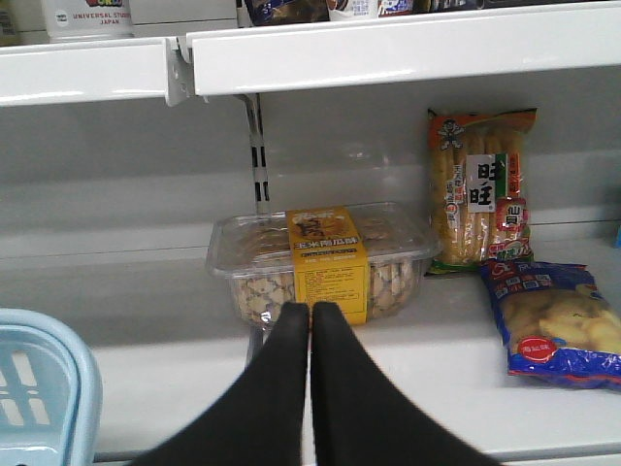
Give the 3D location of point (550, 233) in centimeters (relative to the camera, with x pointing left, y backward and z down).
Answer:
(-33.8, -68.5, 1.9)

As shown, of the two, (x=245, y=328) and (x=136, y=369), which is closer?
(x=136, y=369)

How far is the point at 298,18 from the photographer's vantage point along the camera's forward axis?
475mm

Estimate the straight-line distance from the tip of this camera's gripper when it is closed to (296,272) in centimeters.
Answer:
33.7

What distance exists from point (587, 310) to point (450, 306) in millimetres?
125

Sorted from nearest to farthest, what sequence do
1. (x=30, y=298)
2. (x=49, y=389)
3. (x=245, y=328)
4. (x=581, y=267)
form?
1. (x=49, y=389)
2. (x=245, y=328)
3. (x=581, y=267)
4. (x=30, y=298)

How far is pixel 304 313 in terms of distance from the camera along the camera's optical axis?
0.108m

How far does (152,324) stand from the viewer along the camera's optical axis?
52.8cm

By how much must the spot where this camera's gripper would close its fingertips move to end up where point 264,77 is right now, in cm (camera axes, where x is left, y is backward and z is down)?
(2.5, -12.1, -10.2)

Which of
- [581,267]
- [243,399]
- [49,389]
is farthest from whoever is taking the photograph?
[581,267]

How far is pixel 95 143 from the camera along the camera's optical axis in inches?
24.88

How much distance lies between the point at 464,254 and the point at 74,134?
525 millimetres

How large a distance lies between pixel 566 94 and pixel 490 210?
178 mm

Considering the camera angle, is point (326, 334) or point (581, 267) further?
point (581, 267)

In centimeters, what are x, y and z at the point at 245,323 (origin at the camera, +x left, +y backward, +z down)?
(7.2, -51.4, 11.2)

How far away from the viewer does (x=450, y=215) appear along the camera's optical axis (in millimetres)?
598

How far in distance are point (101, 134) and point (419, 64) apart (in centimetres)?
50.7

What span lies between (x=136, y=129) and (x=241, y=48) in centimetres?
43.4

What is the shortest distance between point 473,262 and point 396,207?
11.8 centimetres

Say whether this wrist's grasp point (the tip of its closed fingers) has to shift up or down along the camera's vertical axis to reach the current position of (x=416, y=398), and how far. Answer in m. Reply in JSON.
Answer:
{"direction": "down", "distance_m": 0.116}

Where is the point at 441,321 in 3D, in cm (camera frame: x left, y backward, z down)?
(-13.0, -48.5, 10.3)

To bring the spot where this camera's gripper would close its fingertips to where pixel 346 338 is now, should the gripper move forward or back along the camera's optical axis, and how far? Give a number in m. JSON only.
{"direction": "back", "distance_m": 0.024}

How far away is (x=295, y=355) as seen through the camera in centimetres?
8.9

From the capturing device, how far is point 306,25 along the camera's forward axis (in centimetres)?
23.7

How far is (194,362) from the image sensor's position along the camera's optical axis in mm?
460

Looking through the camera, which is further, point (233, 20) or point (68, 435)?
point (233, 20)

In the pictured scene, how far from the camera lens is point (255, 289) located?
473mm
